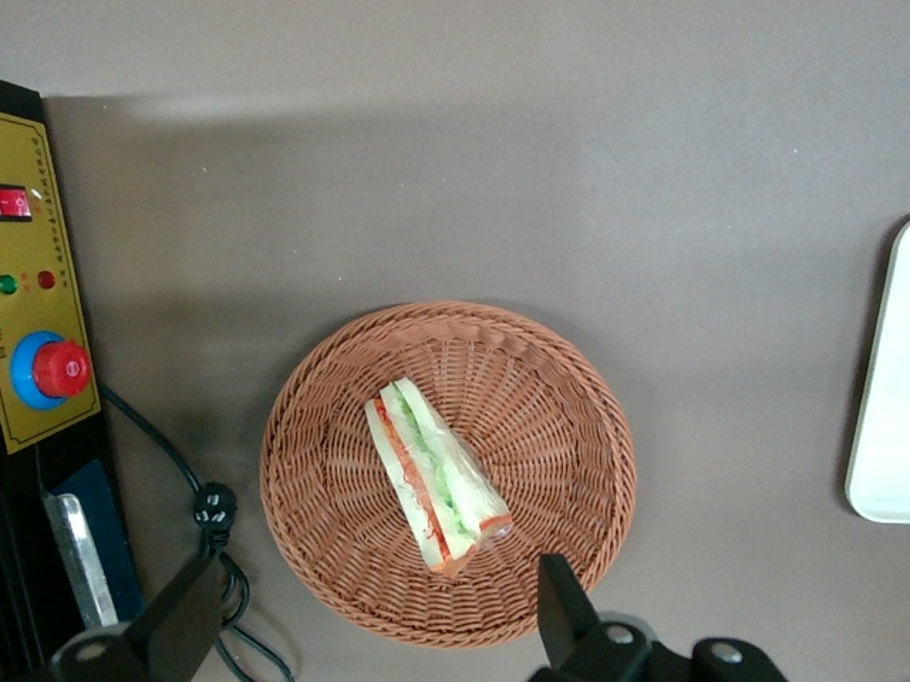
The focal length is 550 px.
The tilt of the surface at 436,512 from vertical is 48 degrees.
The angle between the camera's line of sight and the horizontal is 79 degrees.
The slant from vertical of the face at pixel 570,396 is 28 degrees.
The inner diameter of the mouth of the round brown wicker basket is 27 cm.
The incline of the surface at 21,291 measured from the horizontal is 87 degrees.
